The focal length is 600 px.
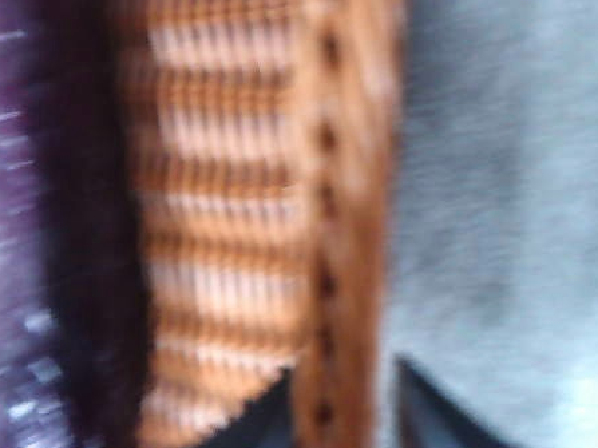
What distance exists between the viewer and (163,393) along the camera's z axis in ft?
0.527

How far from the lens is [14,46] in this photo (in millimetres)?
136

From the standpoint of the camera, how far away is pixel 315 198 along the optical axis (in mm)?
103

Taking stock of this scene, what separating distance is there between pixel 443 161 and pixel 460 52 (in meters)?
0.024

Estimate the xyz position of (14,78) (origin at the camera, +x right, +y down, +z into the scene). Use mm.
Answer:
(-61, -31, 139)

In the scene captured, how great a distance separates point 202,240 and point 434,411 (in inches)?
2.81

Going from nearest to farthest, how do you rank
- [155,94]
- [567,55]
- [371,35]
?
[371,35]
[567,55]
[155,94]

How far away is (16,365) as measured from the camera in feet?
0.486

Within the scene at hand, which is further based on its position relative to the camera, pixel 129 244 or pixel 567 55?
pixel 129 244

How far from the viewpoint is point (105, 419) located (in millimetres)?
150

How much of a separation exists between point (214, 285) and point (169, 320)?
18 millimetres

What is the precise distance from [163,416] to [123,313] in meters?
0.031

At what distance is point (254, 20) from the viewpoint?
129mm

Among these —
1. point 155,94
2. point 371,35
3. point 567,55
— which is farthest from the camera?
point 155,94

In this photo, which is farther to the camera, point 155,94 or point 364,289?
point 155,94

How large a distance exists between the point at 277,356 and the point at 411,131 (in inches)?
2.43

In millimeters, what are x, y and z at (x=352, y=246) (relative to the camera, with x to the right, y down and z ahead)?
(9, 4, 103)

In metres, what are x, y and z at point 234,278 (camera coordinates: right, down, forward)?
(-0.015, 0.013, 0.142)

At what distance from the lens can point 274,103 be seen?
0.130m

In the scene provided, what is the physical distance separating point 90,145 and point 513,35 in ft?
0.319

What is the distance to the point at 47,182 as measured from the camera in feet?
0.461

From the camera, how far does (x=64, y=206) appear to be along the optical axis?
14.2 cm
